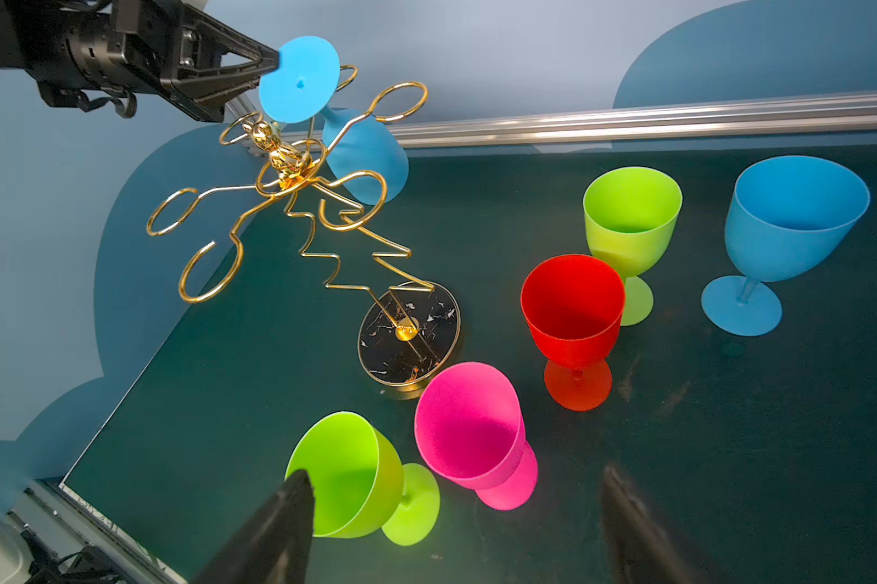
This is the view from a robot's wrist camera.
If something is placed just right of the green cup at (633, 200) in the picture, is it on the side of the green cup at (633, 200) that faces the blue cup at (802, 200)? Yes.
If this photo were flipped top-to-bottom, would the green cup at (633, 200) appear to the left or right of the blue cup at (802, 200)? Left.
